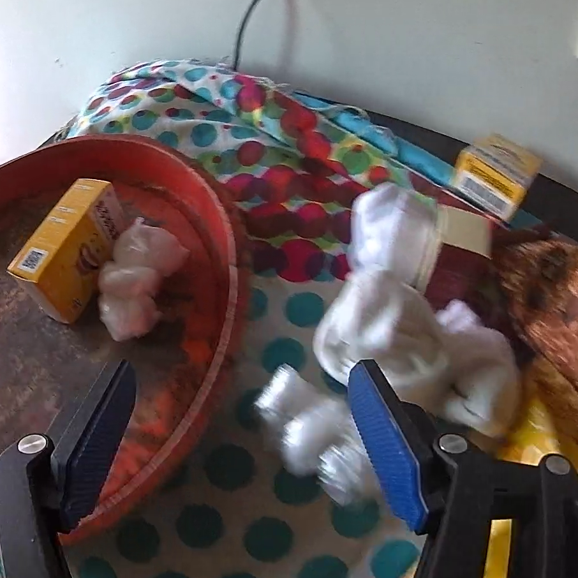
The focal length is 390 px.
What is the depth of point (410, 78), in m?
0.303
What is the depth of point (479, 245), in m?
0.168
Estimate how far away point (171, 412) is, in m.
0.202
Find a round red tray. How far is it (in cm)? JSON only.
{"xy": [224, 227], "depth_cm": 22.8}
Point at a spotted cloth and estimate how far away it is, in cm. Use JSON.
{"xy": [243, 533], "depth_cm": 15.9}
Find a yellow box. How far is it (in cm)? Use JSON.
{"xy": [64, 246], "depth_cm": 22.1}
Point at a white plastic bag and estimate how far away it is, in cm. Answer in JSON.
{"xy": [134, 284], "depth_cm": 22.6}
